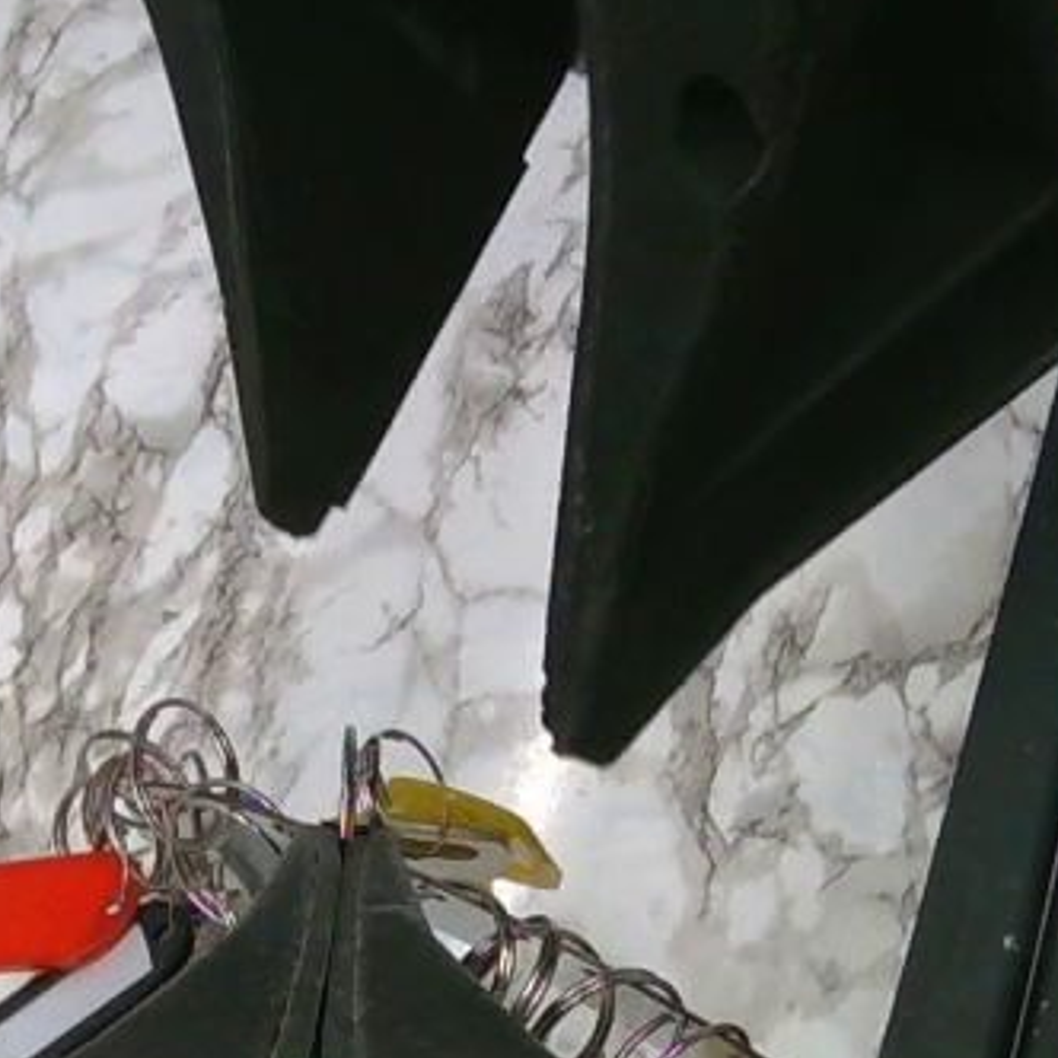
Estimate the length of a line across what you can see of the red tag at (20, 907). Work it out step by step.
Actual size ≈ 1.7 cm
Opposite edges: (16, 863), (28, 971)
Size in the image = sqrt((28 - 16)^2 + (971 - 863)^2) = 109 px
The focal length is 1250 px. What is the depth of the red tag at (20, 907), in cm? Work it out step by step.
Distance = focal length * actual size / size in the image = 1250 * 1.7 / 109 = 19.5 cm
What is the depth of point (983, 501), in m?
0.440
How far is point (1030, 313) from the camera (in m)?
0.130
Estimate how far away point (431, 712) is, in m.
0.432
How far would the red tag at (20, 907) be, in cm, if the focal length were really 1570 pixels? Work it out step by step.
Distance = focal length * actual size / size in the image = 1570 * 1.7 / 109 = 24.5 cm
